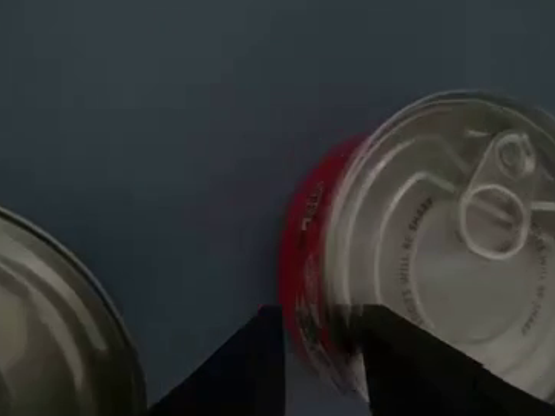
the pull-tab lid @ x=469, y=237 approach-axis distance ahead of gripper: 1.1 cm
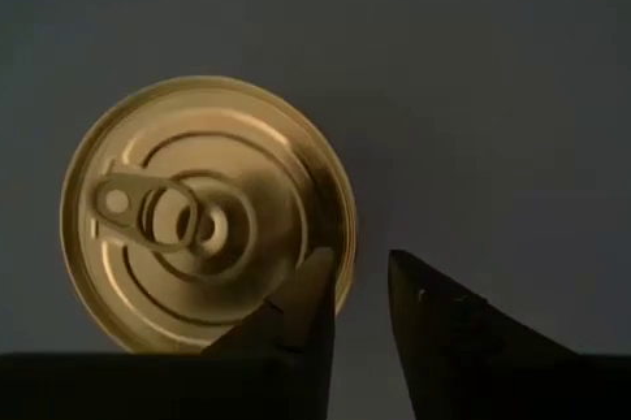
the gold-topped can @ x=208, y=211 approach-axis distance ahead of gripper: 1.6 cm
